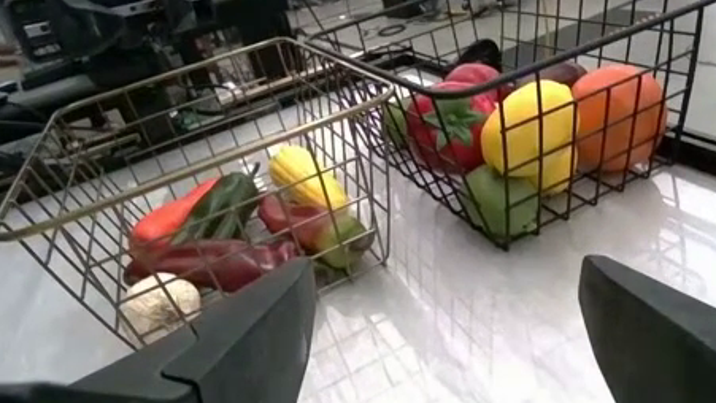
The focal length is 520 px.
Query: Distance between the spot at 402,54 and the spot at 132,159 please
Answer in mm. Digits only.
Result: 426
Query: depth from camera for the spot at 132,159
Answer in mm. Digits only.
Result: 728
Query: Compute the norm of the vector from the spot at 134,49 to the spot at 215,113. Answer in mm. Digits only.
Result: 151
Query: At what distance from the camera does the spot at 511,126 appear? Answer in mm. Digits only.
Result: 290
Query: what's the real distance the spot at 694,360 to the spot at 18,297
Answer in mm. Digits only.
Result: 529
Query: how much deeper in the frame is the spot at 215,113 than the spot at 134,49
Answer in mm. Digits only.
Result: 124
